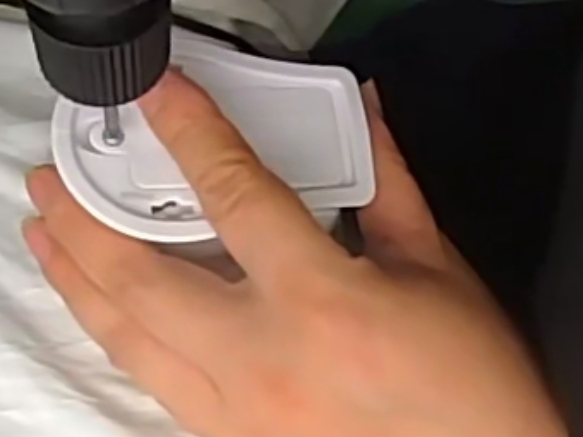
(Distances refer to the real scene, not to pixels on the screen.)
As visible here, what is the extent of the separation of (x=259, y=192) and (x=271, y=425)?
5.9cm

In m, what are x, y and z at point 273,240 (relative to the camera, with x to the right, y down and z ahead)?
(-0.005, 0.005, 0.252)

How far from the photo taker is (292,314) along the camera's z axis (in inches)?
9.76

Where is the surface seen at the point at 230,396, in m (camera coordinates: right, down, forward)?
(-0.016, 0.045, 0.260)

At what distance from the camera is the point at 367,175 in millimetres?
287

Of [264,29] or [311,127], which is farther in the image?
[264,29]

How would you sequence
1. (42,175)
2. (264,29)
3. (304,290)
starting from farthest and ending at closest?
(264,29) > (42,175) > (304,290)

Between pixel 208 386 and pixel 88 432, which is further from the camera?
pixel 88 432

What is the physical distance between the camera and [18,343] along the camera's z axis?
0.980 ft

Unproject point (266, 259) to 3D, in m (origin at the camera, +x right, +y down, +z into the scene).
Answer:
(-0.006, 0.010, 0.251)

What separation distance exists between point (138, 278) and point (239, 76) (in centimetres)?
6.9

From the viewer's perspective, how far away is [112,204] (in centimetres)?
26.6

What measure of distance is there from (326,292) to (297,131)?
0.06 metres

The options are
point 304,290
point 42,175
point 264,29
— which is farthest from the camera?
point 264,29

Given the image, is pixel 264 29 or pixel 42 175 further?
pixel 264 29

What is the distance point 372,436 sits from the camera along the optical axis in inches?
10.02

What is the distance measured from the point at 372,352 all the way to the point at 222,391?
0.133ft

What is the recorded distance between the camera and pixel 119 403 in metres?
0.30

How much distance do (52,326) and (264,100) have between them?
0.314ft

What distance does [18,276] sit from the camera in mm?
310

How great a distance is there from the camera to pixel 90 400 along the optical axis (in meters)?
0.29

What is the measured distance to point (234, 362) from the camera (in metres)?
0.26

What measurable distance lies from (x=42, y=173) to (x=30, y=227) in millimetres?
19
